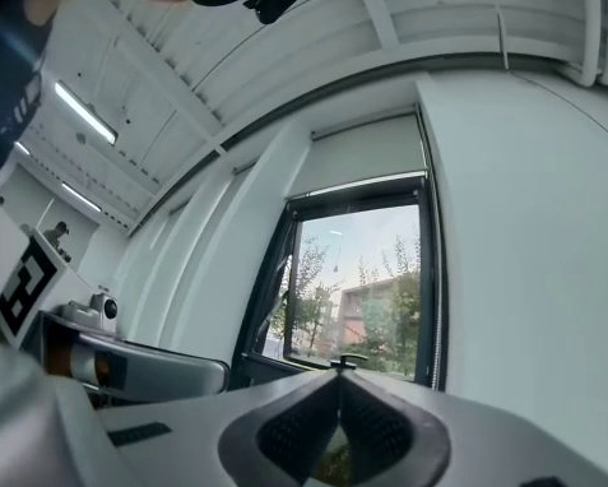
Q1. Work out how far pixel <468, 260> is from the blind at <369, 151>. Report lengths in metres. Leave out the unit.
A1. 0.896

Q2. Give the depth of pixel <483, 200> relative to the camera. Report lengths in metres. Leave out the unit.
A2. 0.276

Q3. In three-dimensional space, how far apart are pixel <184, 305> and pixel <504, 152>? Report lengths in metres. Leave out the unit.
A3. 1.093

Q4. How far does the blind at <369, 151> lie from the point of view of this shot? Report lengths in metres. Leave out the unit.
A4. 0.962

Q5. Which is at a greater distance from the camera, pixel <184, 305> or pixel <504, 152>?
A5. pixel <184, 305>

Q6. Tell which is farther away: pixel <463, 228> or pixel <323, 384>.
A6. pixel <463, 228>

